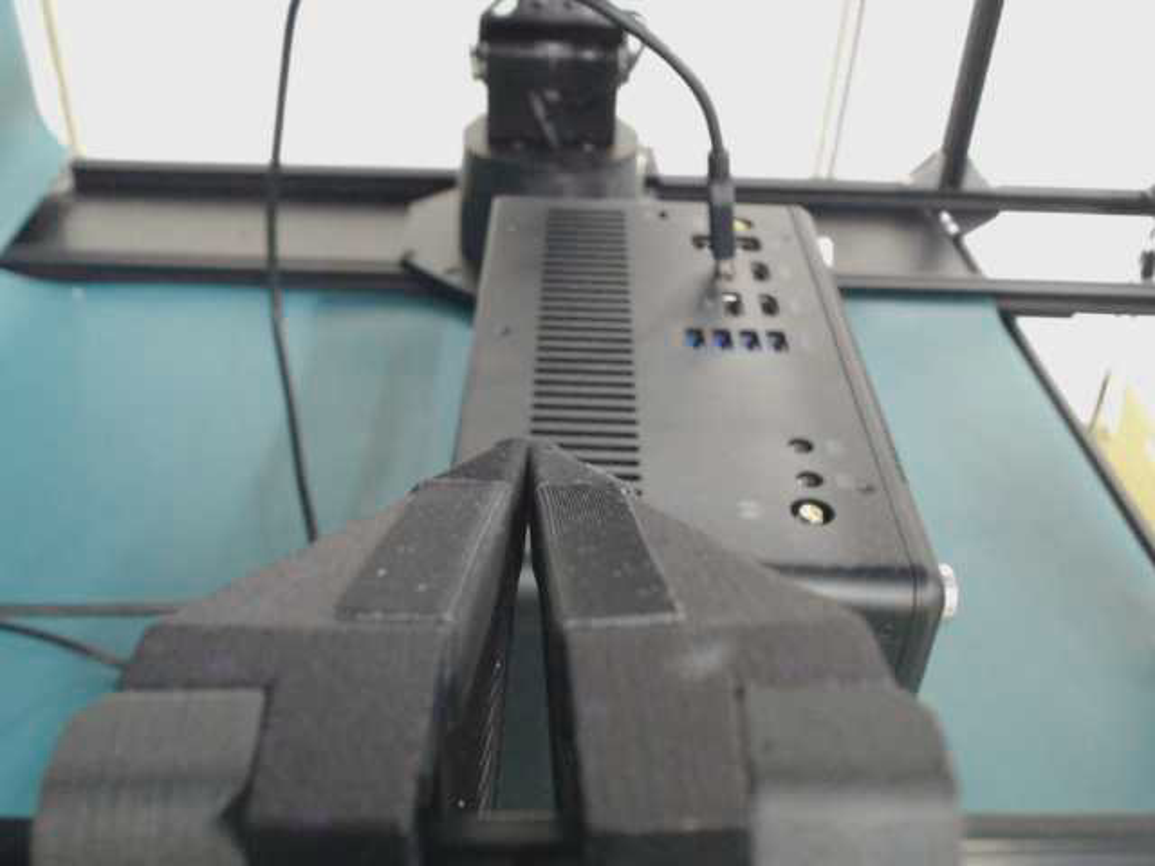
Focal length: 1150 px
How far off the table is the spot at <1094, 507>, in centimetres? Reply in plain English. It's 0.0 centimeters up.
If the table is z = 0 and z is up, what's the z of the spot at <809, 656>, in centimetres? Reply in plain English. It's 31.5 centimeters up.
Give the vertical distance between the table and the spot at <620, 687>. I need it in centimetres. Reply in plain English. It's 31.5 centimeters up.
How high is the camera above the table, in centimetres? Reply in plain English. It's 36.3 centimeters up.
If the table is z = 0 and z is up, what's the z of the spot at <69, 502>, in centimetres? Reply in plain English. It's 0.0 centimeters up.
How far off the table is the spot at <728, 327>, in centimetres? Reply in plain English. It's 18.1 centimeters up.
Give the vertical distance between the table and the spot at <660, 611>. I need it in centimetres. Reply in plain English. Its height is 31.3 centimeters.
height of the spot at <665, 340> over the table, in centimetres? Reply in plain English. It's 18.1 centimeters up.
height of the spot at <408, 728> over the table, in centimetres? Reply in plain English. It's 31.4 centimeters up.
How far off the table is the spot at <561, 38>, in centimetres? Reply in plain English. It's 17.2 centimeters up.
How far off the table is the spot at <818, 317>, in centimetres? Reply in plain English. It's 18.2 centimeters up.
